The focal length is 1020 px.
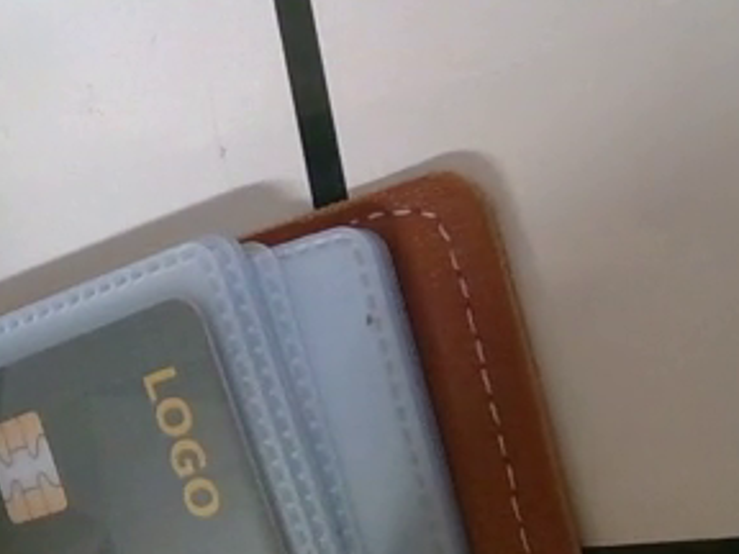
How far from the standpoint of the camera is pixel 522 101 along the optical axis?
0.300 ft

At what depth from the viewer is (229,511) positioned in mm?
96

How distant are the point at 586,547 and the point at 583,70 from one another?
0.043m

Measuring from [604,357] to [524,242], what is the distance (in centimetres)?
1.2

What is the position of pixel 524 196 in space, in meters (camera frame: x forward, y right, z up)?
(0.092, 0.014, 0.007)

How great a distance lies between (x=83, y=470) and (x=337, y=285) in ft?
0.113

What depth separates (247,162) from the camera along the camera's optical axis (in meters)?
0.104

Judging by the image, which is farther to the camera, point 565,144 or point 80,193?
point 80,193

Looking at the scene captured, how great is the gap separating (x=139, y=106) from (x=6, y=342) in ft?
0.095

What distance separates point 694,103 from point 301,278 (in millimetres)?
38

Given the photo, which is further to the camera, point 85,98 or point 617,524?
point 85,98

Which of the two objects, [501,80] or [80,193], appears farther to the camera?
[80,193]

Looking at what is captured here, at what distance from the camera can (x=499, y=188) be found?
9.3cm

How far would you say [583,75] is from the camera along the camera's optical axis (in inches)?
3.51

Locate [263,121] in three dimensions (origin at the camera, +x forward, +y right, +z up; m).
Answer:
(0.102, -0.011, 0.016)

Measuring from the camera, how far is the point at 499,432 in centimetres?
9.0

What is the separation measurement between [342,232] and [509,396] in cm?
2.1

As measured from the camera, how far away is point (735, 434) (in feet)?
0.281

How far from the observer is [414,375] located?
9.2 centimetres

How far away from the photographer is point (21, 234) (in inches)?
4.59

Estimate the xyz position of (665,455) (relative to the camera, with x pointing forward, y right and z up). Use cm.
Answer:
(8.8, 2.6, -1.6)
